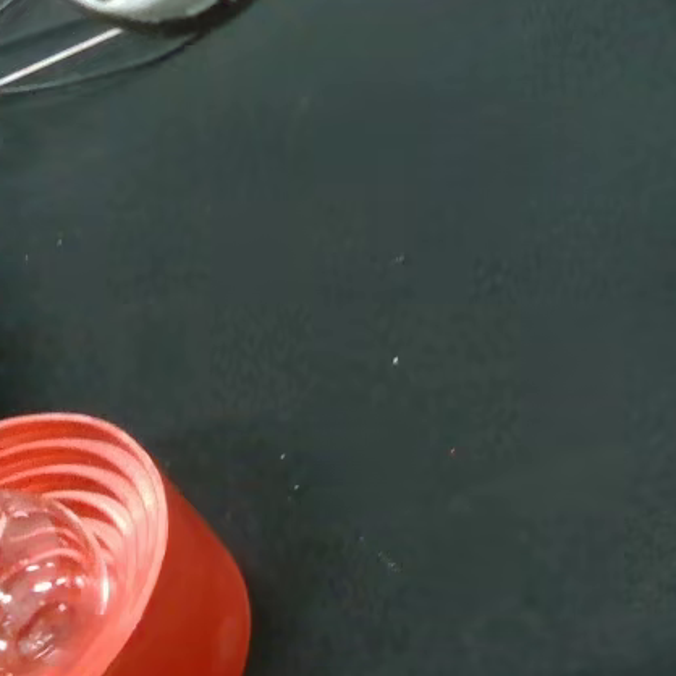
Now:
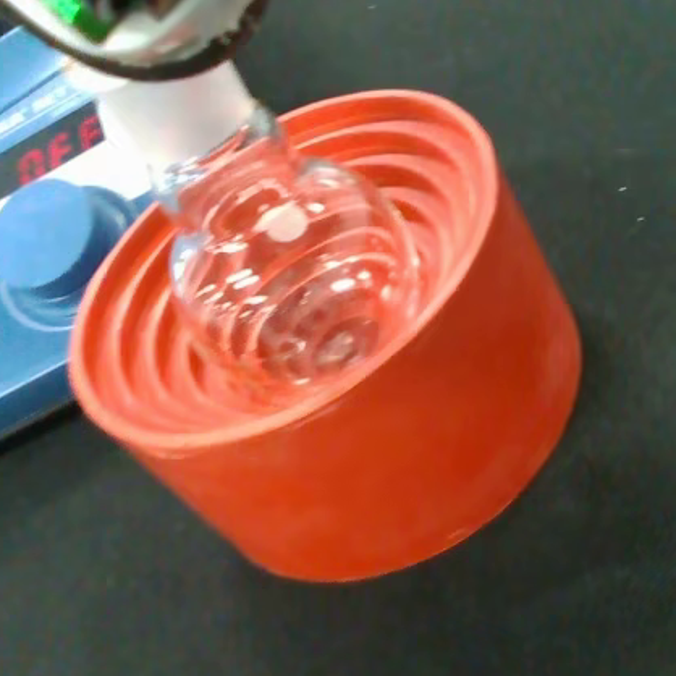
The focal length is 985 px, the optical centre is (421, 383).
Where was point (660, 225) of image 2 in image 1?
[311, 494]
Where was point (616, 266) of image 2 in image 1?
[278, 531]
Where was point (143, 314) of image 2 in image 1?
out of view
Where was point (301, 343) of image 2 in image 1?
[5, 644]
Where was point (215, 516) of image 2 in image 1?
out of view
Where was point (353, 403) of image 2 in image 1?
out of view
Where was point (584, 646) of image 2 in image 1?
out of view
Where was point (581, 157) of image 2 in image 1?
[248, 421]
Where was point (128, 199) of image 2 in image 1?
out of view
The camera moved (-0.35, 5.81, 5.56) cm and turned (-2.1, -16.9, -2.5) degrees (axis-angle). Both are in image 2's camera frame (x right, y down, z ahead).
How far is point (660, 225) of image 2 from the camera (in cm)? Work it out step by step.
Match in image 1: (311, 494)
Lens distortion: small
Without the rotation = (311, 494) rotated by (2.1, 16.9, 2.5) degrees = (600, 460)
Disparity in y = 460 - 225 = 235 px
Pixels from centre = 460 - 383 = 77 px
Depth = (focal length × move down - pixels from centre × move ahead) / disparity = (985 × 5.81 - 77 × 5.56) / 235 = (5722.85 - 428.12) / 235 = 5294.73 / 235 = 22.5 cm
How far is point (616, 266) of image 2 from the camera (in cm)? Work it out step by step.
Match in image 1: (278, 531)
Lens distortion: small
Without the rotation = (278, 531) rotated by (2.1, 16.9, 2.5) degrees = (565, 494)
Disparity in y = 494 - 266 = 228 px
Pixels from centre = 494 - 383 = 111 px
Depth = (focal length × move down - pixels from centre × move ahead) / disparity = (985 × 5.81 - 111 × 5.56) / 228 = (5722.85 - 617.16) / 228 = 5105.69 / 228 = 22.4 cm
